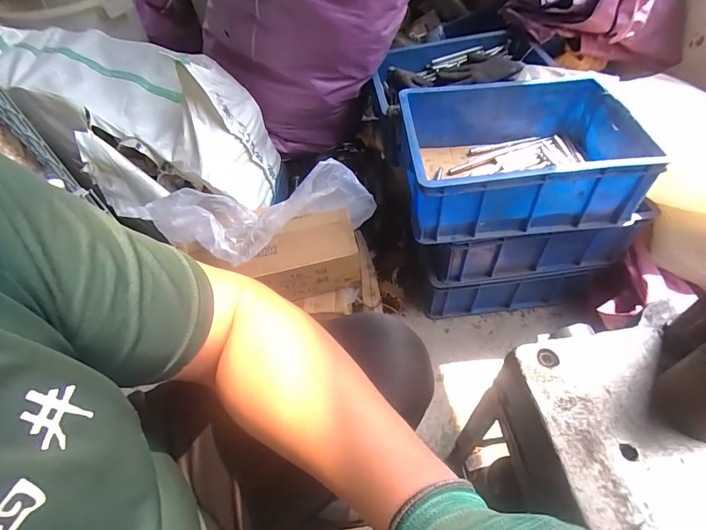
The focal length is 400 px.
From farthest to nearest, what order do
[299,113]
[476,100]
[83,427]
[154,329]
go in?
[299,113]
[476,100]
[154,329]
[83,427]

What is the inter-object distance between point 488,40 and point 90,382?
3.669 feet

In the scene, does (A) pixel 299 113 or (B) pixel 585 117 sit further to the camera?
(A) pixel 299 113

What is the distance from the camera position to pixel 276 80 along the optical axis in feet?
2.94

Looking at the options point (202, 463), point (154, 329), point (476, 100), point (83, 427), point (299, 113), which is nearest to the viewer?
point (83, 427)

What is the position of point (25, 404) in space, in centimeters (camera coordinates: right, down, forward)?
(-16.0, 6.8, 19.3)

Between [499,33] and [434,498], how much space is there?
1108 mm

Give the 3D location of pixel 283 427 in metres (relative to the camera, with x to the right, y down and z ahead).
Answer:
(-0.052, 0.122, 0.296)

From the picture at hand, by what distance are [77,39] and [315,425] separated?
1.19 m

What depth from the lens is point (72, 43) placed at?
1001 mm

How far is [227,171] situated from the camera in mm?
869

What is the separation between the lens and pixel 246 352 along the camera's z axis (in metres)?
0.33

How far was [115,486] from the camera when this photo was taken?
238 millimetres

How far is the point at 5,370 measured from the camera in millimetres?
185

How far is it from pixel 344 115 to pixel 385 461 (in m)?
0.93

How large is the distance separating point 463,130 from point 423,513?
786 mm

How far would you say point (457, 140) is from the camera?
2.877ft

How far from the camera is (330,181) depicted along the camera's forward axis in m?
0.71

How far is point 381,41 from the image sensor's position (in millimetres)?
817

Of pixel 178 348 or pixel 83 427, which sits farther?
pixel 178 348

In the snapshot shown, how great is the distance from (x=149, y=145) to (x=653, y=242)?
3.432 feet

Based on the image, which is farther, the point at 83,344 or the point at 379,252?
the point at 379,252

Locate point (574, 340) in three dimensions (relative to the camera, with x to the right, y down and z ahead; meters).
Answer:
(0.240, 0.082, 0.429)
